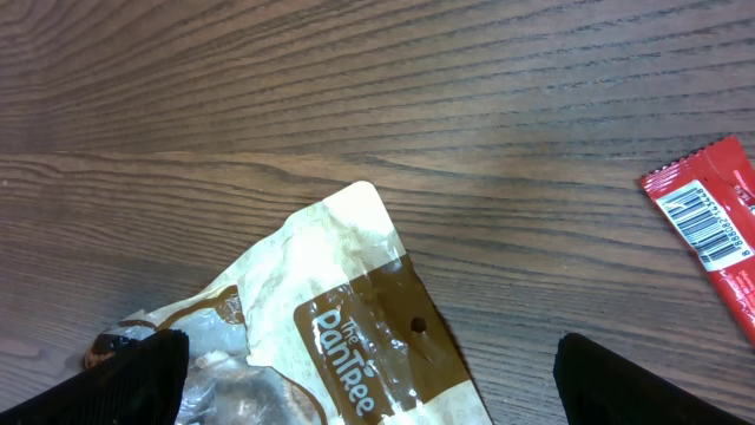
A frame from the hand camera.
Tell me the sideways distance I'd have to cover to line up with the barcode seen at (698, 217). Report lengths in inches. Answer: 5.0 inches to the right.
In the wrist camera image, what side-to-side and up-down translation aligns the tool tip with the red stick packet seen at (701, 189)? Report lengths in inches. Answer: 5.0 inches to the right / 0.7 inches up.
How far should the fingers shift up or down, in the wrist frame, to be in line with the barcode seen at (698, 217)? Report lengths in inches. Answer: 0.3 inches up.
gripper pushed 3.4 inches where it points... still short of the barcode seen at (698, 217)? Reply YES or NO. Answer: NO.
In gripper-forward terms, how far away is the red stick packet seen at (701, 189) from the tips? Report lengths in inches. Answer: About 2.6 inches.
